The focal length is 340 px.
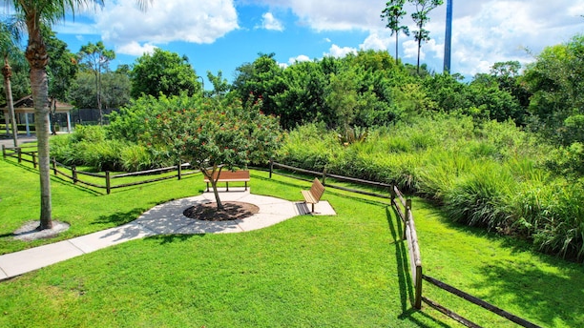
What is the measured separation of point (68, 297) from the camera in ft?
16.1

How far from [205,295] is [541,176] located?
8237mm

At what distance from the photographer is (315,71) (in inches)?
908

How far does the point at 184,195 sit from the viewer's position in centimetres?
1074

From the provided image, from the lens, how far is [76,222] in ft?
26.3

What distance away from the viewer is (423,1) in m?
45.6

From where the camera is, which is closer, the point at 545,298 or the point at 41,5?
the point at 545,298

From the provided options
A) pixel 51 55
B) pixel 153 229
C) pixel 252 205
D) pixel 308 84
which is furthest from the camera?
pixel 51 55

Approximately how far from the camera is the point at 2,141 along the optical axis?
99.7ft

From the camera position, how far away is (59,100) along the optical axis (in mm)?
43252

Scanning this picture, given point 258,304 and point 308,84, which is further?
point 308,84

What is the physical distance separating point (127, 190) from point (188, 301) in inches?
312

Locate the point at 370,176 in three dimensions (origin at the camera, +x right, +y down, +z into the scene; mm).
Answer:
(2848, 464, 12147)

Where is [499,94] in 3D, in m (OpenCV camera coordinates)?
(18.77, -6.26, 30.25)

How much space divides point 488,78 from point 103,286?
4241 cm

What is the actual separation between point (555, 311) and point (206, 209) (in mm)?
7579

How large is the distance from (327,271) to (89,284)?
376cm

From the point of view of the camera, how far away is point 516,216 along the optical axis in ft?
24.0

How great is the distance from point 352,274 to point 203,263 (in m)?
2.59

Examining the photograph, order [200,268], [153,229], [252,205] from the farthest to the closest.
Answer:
[252,205] → [153,229] → [200,268]

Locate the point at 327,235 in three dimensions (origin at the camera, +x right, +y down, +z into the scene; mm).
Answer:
(790, 1564, 7413)

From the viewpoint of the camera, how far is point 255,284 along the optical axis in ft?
17.3

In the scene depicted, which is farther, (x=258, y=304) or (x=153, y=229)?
(x=153, y=229)
